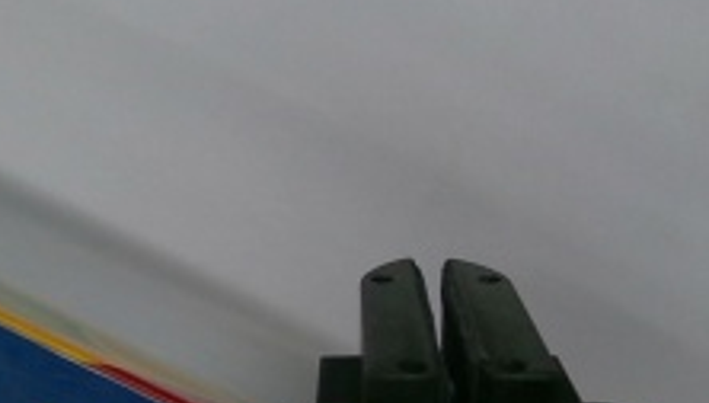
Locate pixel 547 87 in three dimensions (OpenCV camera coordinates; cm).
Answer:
(4.6, -2.7, 16.7)

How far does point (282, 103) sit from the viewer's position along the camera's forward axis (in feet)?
0.524

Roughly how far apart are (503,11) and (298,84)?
0.174 ft

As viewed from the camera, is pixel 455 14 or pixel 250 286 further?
pixel 455 14

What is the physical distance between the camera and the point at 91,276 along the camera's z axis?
14.7 cm

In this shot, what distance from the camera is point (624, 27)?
0.174 m

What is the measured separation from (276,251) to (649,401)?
9.0 centimetres

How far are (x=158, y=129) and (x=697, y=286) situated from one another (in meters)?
0.128

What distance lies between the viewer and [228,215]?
152 millimetres

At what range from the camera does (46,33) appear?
0.160 meters

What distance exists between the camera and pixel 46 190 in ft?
0.493

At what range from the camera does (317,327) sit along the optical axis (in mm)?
149

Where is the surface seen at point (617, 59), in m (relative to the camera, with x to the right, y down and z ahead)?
(0.064, -0.034, 0.171)

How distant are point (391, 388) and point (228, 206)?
3.38 inches

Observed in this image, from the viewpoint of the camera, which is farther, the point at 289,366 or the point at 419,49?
the point at 419,49

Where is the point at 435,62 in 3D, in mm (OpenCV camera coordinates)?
(19, -32, 166)

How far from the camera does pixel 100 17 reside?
0.162 metres

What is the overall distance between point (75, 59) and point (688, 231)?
146 mm

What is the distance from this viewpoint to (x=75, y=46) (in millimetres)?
160

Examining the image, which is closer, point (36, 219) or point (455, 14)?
point (36, 219)

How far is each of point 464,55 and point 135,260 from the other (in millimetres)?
88
